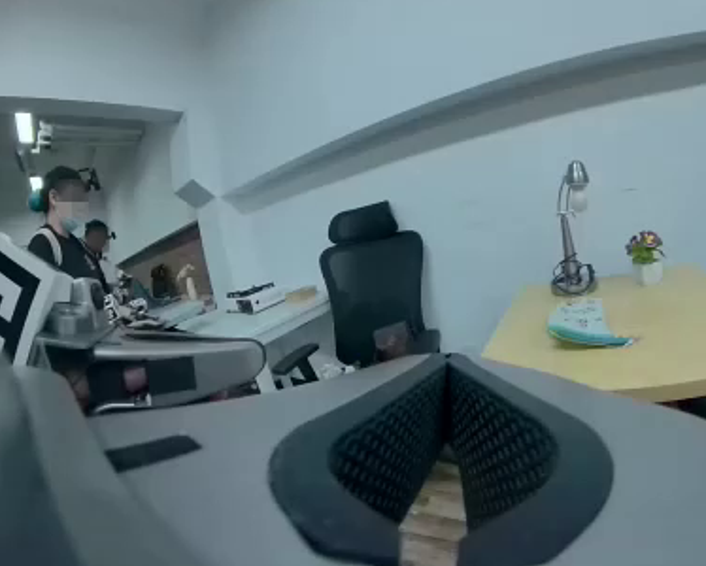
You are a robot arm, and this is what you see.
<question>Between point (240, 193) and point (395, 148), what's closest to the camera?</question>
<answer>Point (395, 148).</answer>
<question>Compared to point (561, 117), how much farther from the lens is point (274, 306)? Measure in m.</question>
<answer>0.86m.</answer>
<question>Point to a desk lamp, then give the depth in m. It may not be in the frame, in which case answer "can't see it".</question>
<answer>(567, 233), 0.67m</answer>
